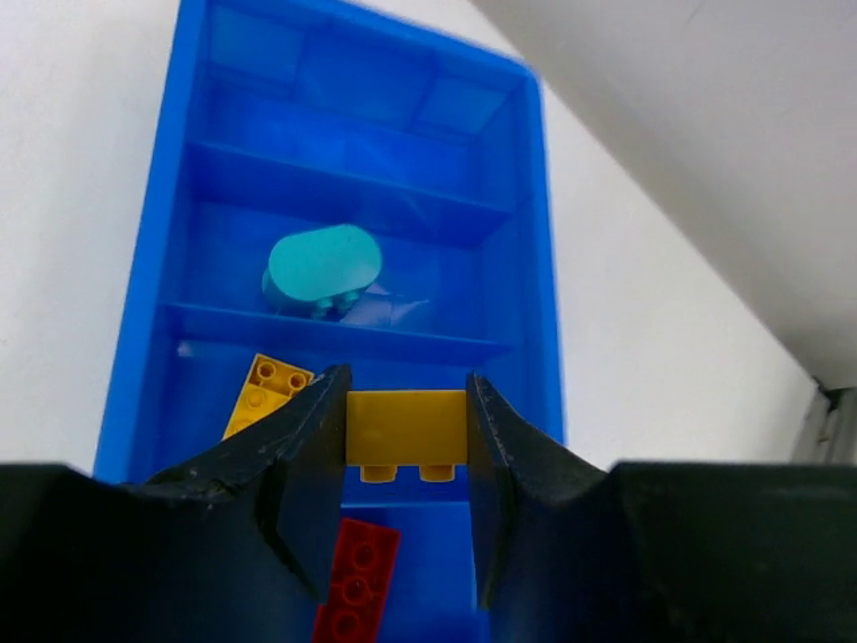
For which would a laser rangefinder at the camera measure a shorter light flight time: the yellow lego at 397,427 or the red lego at 367,548?
A: the yellow lego
B: the red lego
A
If you set aside whichever of the red lego at 367,548 and the yellow lego at 397,427 is farther from the camera, is the yellow lego at 397,427 what remains?
A: yes
B: no
A
In pixel coordinates where y counts downward from the top row, which of the yellow lego at 397,427 or the red lego at 367,548 has the larger y value?
A: the yellow lego
B: the red lego
B
